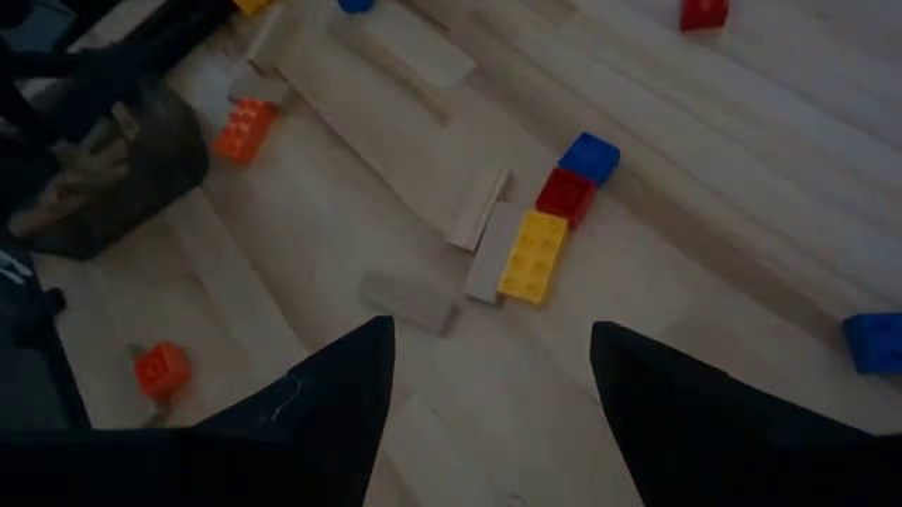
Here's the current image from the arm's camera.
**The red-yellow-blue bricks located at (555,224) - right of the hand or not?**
Yes.

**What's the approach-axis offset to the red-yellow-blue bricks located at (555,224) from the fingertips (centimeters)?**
21.5

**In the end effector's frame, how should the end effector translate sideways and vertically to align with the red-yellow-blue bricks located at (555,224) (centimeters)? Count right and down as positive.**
6.0, 3.7

